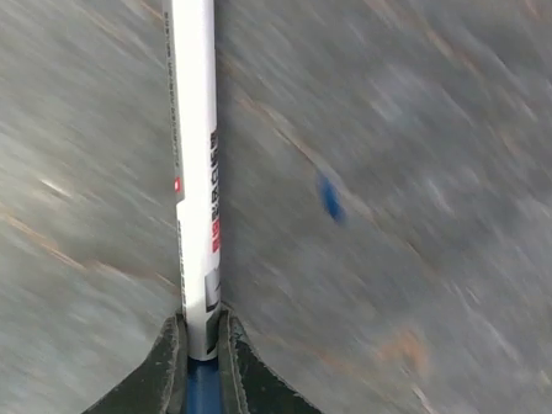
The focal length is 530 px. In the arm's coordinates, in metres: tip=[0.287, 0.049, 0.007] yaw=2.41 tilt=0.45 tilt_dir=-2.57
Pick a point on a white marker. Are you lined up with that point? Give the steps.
White marker: at (194, 155)
Going straight down, the gripper lands at: (205, 322)
Gap right in the image ~ -0.003 m
Gap up in the image ~ 0.050 m
Image right, in the arm's axes = (cos(yaw), sin(yaw)) = (cos(2.41), sin(2.41)) = (-0.744, 0.668)
Image up, in the arm's axes = (-sin(yaw), cos(yaw)) = (-0.668, -0.744)
Move = gap right * image right + gap up * image up = -0.003 * (-0.744, 0.668) + 0.050 * (-0.668, -0.744) = (-0.031, -0.039) m
New position = tip + move = (0.287, 0.049) + (-0.031, -0.039) = (0.256, 0.010) m
Distance to move = sqrt((-0.031)**2 + (-0.039)**2) = 0.050 m
Lined up (within 0.02 m)? 0.050 >= 0.02, so no
